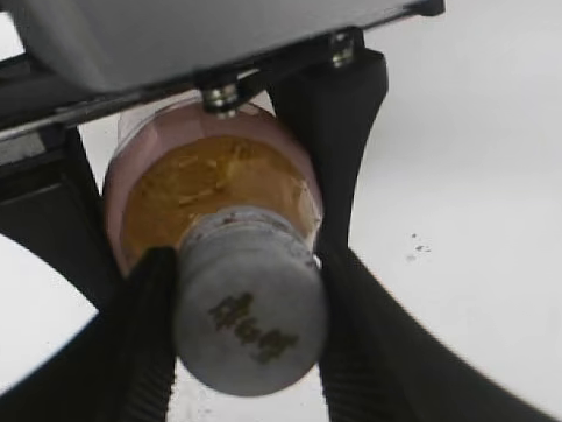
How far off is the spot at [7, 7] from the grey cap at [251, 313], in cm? Around 6.3 cm, point to point.
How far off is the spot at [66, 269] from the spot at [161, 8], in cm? Around 10.2 cm, point to point.
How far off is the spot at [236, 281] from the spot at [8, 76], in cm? Around 7.5 cm, point to point.
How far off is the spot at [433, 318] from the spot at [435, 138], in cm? Around 12.0 cm, point to point.
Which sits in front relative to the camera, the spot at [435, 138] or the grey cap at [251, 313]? the grey cap at [251, 313]
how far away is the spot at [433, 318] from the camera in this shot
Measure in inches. Estimated at 15.1 in.
